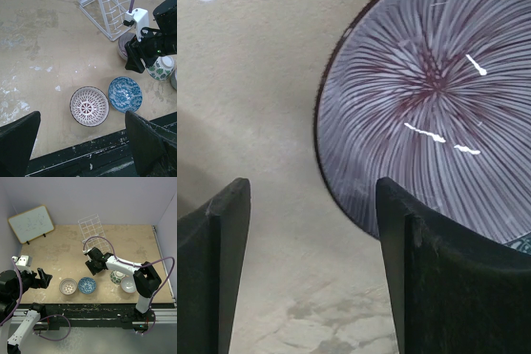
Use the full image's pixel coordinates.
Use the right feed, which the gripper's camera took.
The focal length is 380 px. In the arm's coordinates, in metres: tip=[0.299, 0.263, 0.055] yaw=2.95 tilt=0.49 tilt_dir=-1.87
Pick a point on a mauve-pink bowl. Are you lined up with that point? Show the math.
Mauve-pink bowl: at (471, 92)
Going straight down, the gripper lands at: (308, 141)
Error right in the picture ≈ 0.072 m
Error up in the picture ≈ 0.030 m
Picture right, in the arm's axes = (cos(yaw), sin(yaw)) = (cos(2.95), sin(2.95)) = (-0.982, 0.190)
Picture up, in the arm's axes = (-sin(yaw), cos(yaw)) = (-0.190, -0.982)
Move = error right × picture right + error up × picture up = 0.072 × (-0.982, 0.190) + 0.030 × (-0.190, -0.982) = (-0.076, -0.016) m
Target = tip + move = (0.299, 0.263) + (-0.076, -0.016) = (0.223, 0.247) m
Length of the move = √((-0.076)² + (-0.016)²) = 0.078 m
Lined up (within 0.02 m)? 0.078 ≥ 0.02, so no
